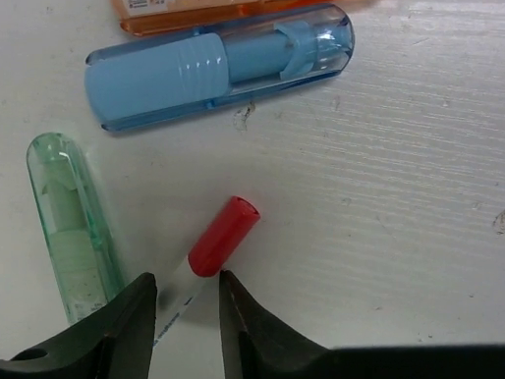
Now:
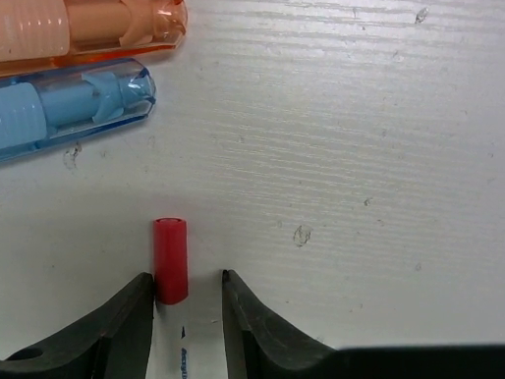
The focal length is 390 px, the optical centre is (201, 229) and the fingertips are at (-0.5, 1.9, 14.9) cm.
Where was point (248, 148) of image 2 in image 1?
[453, 114]
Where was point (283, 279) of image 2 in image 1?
[471, 270]
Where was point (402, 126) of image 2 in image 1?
out of view
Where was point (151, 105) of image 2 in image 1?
[348, 60]
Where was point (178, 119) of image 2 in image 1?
[371, 77]
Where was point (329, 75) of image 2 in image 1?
out of view
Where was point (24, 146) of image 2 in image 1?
[199, 103]
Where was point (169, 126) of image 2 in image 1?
[359, 85]
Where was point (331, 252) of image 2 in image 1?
out of view
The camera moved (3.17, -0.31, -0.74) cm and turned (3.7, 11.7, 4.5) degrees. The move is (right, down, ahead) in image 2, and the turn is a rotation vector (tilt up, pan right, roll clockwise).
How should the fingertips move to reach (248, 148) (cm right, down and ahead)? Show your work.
Match in image 1: (453, 114)
Lens distortion: small
Corrected for the turn = (453, 114) rotated by (-3.7, -11.7, -4.5) degrees = (342, 136)
Parallax in x = 342 - 248 = 94 px
Pixels from centre = 342 - 201 = 141 px
Depth = (focal length * move right - pixels from centre * move ahead) / parallax = (390 * 3.17 - 141 * (-0.74)) / 94 = (1236.3 - (-104.34)) / 94 = 1340.64 / 94 = 14.3 cm
Right of the camera = (x - centre x) * depth / focal length = (248 - 201) * 14.3 / 390 = 1.7 cm
Down from the camera = (y - centre y) * depth / focal length = (148 - 229) * 14.3 / 390 = -3.0 cm
From the fingertips = (right, down, depth) - fingertips = (1.7, -3.0, 14.3) - (-0.5, 1.9, 14.9) = (2.2, -4.9, -0.6) cm
Between the fingers? no
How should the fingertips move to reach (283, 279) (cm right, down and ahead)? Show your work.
Match in image 1: (471, 270)
Lens distortion: small
Corrected for the turn = (471, 270) rotated by (-3.7, -11.7, -4.5) degrees = (371, 274)
Parallax in x = 371 - 283 = 88 px
Pixels from centre = 371 - 201 = 170 px
Depth = (focal length * move right - pixels from centre * move ahead) / parallax = (390 * 3.17 - 170 * (-0.74)) / 88 = (1236.3 - (-125.8)) / 88 = 1362.1 / 88 = 15.5 cm
Right of the camera = (x - centre x) * depth / focal length = (283 - 201) * 15.5 / 390 = 3.3 cm
Down from the camera = (y - centre y) * depth / focal length = (279 - 229) * 15.5 / 390 = 2.0 cm
From the fingertips = (right, down, depth) - fingertips = (3.3, 2.0, 15.5) - (-0.5, 1.9, 14.9) = (3.8, 0.1, 0.6) cm
Between the fingers? maybe
